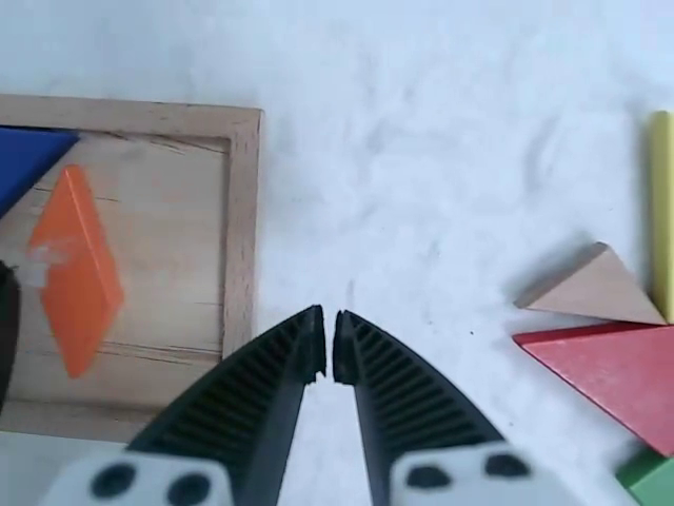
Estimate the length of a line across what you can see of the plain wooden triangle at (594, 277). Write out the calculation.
Real size ≈ 2.4 cm
Edges: (589, 317), (599, 241)
Size in the image = √((599 - 589)² + (317 - 241)²) = 77 px
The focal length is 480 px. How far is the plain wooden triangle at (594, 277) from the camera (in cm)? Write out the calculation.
Distance = focal length × real size / size in the image = 480 × 2.4 / 77 = 15.0 cm
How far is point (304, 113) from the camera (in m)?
0.155
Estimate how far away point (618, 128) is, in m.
0.149
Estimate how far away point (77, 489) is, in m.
0.071
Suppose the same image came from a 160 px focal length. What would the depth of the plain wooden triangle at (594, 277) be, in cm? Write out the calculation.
Distance = focal length × real size / size in the image = 160 × 2.4 / 77 = 5.0 cm
